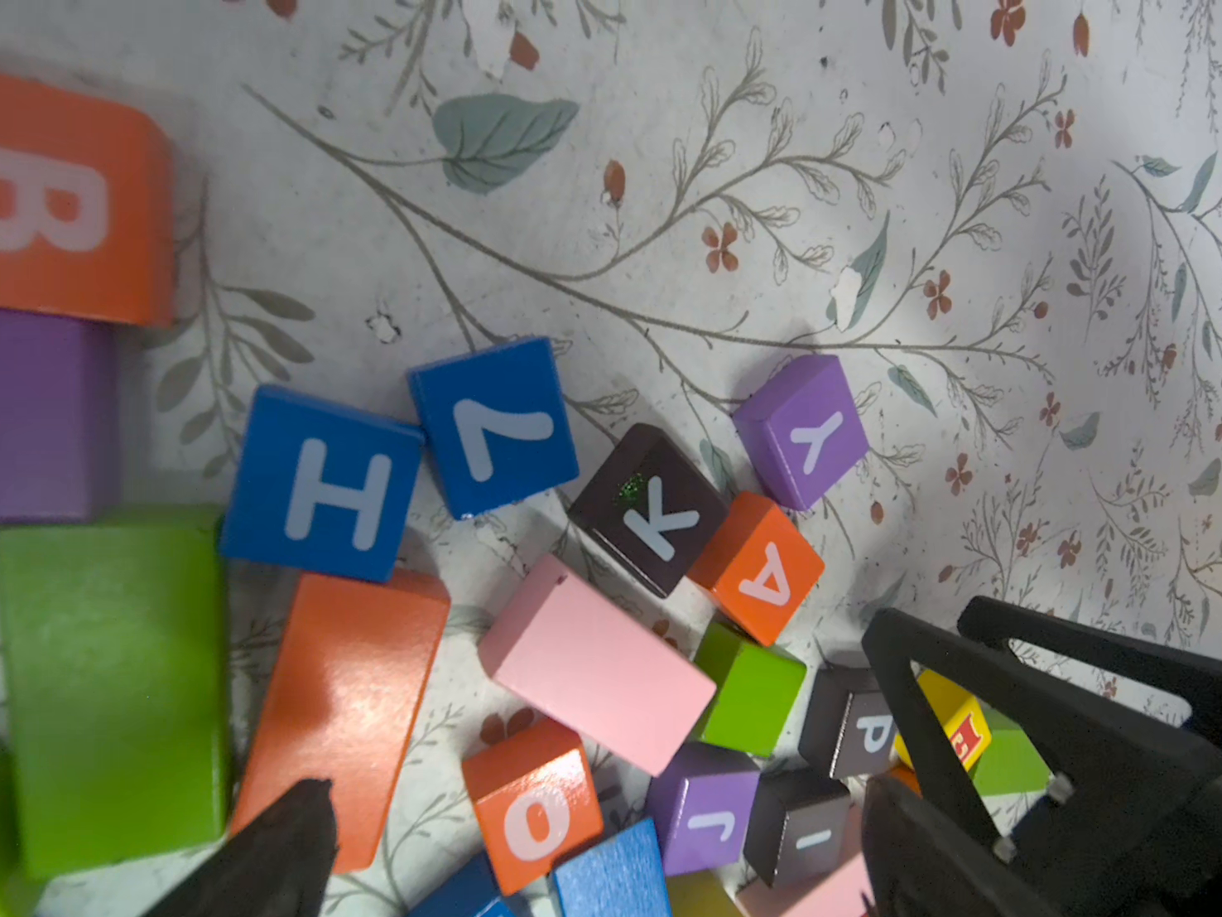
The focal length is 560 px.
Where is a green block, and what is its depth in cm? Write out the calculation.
Position in the image: (112, 591)
Edge pixels: (104, 518), (138, 856)
Size in pixels = √((138 − 104)² + (856 − 518)²) = 340 px
True size ≈ 6.0 cm
Distance = focal length × true size ÷ size in pixels = 560 × 6.0 ÷ 340 = 9.9 cm
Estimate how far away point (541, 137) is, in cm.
12.2
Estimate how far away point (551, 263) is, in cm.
12.8
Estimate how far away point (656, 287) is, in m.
0.14
